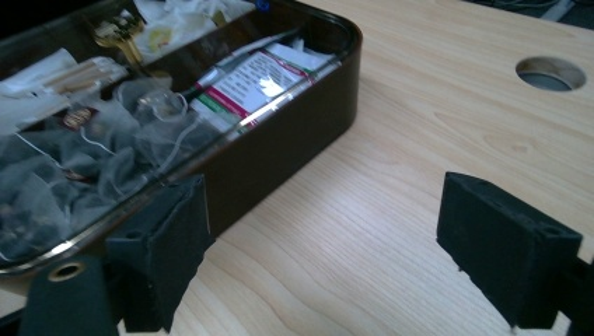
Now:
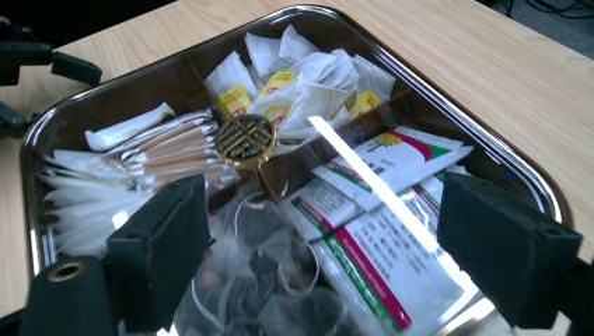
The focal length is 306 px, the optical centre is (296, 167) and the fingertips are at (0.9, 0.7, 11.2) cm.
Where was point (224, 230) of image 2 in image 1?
[110, 101]
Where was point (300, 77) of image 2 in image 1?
[176, 10]
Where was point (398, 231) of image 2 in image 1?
[248, 75]
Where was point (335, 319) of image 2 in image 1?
[193, 121]
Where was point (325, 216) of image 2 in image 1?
[196, 81]
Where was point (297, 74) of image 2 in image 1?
[173, 8]
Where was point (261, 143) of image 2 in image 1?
[128, 26]
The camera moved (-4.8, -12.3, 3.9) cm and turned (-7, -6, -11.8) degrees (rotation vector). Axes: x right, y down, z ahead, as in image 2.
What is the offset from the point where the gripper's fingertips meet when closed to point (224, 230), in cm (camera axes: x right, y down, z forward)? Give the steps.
In image 1: (110, 101)
Lens distortion: small
With the camera's turn undone = (110, 101) rotated by (7, 6, 11.8) degrees = (165, 32)
Shift in y = 32 - 230 = -198 px
Pixels from centre = 32 - 167 = -135 px
Depth = (focal length * move down - pixels from centre * move ahead) / shift = (306 * (-12.3) - (-135) * 3.9) / (-198) = (-3763.8 - (-526.5)) / (-198) = -3237.3 / (-198) = 16.4 cm
Right of the camera = (x - centre x) * depth / focal length = (224 - 296) * 16.4 / 306 = -3.9 cm
Down from the camera = (y - centre y) * depth / focal length = (230 - 167) * 16.4 / 306 = 3.4 cm
From the fingertips = (right, down, depth) - fingertips = (-3.9, 3.4, 16.4) - (0.9, 0.7, 11.2) = (-4.8, 2.7, 5.2) cm
Between the fingers? no
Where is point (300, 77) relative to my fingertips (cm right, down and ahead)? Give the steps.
In image 1: (176, 10)
Lens distortion: small
With the camera's turn undone = (176, 10) rotated by (7, 6, 11.8) degrees = (243, -54)
Shift in y = -54 - 77 = -131 px
Pixels from centre = -54 - 167 = -221 px
Depth = (focal length * move down - pixels from centre * move ahead) / shift = (306 * (-12.3) - (-221) * 3.9) / (-131) = (-3763.8 - (-861.9)) / (-131) = -2901.9 / (-131) = 22.2 cm
Right of the camera = (x - centre x) * depth / focal length = (300 - 296) * 22.2 / 306 = 0.3 cm
Down from the camera = (y - centre y) * depth / focal length = (77 - 167) * 22.2 / 306 = -6.5 cm
From the fingertips = (right, down, depth) - fingertips = (0.3, -6.5, 22.2) - (0.9, 0.7, 11.2) = (-0.6, -7.2, 11.0) cm
Between the fingers? no
